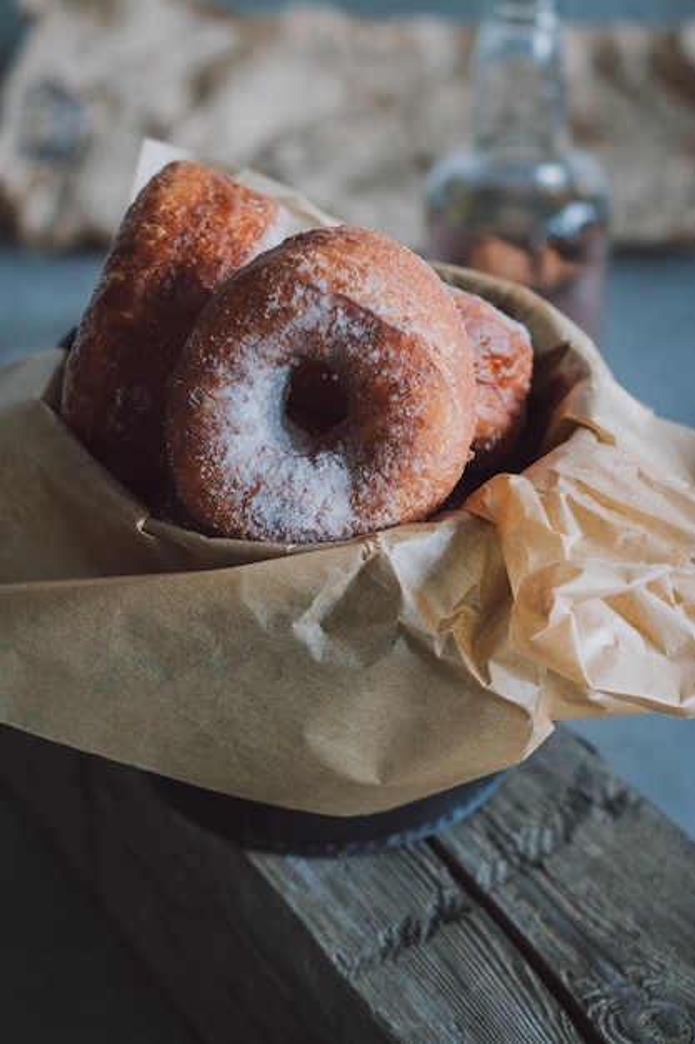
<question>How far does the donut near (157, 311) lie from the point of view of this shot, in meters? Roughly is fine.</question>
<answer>0.52</answer>
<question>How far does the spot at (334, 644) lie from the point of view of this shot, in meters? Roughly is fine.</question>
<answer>0.47</answer>
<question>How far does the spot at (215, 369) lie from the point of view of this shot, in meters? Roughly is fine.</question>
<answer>0.49</answer>
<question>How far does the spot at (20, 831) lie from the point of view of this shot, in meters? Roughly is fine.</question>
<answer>0.67</answer>
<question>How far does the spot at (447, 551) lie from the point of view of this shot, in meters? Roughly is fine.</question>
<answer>0.47</answer>
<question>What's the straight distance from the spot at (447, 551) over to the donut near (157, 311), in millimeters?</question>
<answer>106</answer>
